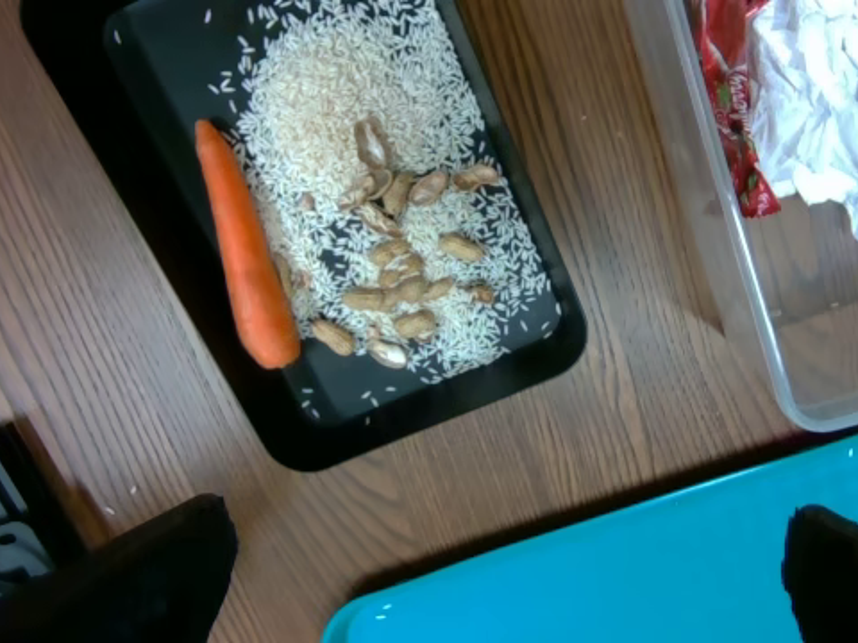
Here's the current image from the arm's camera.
Q: Which direction, left or right from the camera's perspective, does the carrot travel if someone pushes it directly away from the red wrapper?
A: left
Q: If the arm must approach the carrot from the side without crossing over the red wrapper in the image, should it come from the left or right?
A: left
Q: If the image were rotated a full 360 degrees, which side would the black tray near (134, 122) be on, right or left?
A: left
